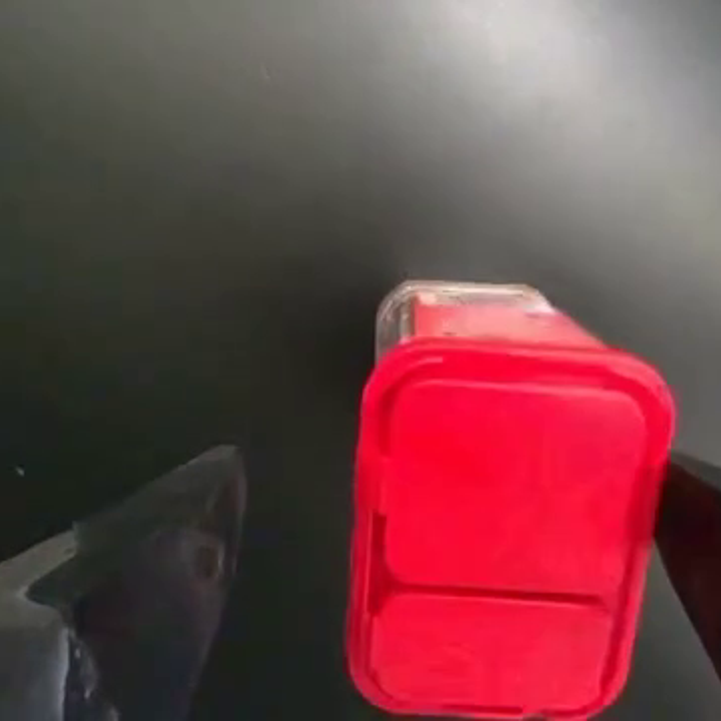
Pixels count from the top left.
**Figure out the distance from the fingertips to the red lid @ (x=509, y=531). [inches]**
I'd put it at 0.7 inches.

